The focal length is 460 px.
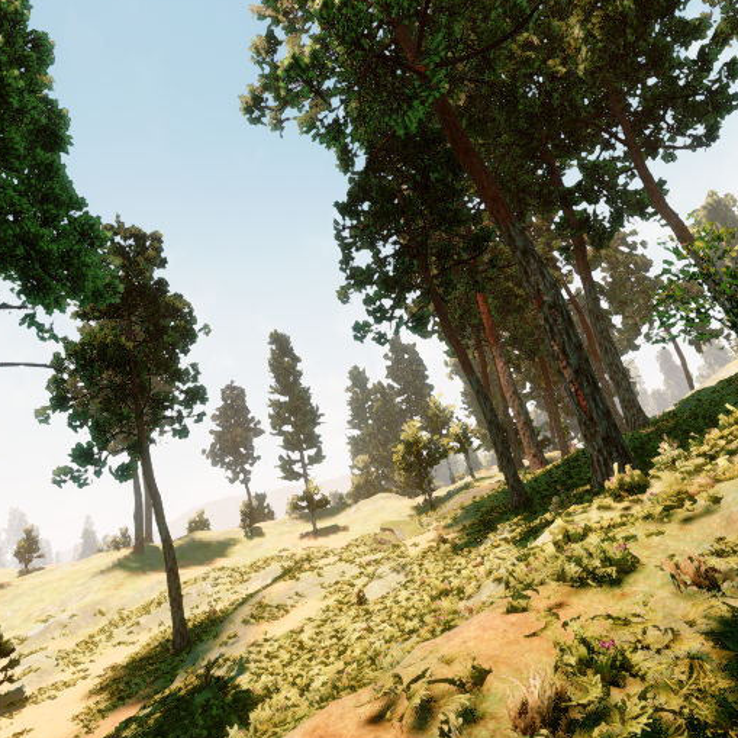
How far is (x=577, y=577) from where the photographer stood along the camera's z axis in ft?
13.2

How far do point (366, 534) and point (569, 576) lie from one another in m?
35.7

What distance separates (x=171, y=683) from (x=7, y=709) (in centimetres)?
891

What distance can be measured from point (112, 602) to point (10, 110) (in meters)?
31.1

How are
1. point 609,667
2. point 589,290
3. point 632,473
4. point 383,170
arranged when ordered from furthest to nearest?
point 589,290
point 383,170
point 632,473
point 609,667

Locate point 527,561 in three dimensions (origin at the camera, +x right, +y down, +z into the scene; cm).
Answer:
(283, 349, 833)

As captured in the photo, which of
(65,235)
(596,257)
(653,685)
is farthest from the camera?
(596,257)

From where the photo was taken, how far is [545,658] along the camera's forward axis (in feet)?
9.95

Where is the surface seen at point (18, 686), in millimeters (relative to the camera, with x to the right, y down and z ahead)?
(-17428, 15774, 21947)

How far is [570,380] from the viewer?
54.5ft

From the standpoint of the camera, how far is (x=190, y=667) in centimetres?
1663

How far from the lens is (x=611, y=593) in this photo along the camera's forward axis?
11.8 ft

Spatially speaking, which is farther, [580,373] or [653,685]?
[580,373]

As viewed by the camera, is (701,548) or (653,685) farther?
(701,548)

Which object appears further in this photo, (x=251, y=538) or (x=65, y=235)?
(x=251, y=538)

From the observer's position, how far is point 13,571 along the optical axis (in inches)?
2347

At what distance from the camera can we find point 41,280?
16321mm

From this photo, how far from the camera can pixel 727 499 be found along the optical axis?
168 inches

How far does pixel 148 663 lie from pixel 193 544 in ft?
91.2

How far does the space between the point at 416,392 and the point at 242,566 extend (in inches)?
1718

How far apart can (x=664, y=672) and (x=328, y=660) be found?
1196 centimetres

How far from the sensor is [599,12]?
2575 cm

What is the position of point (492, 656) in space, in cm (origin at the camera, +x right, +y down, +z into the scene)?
(86, 202, 321)
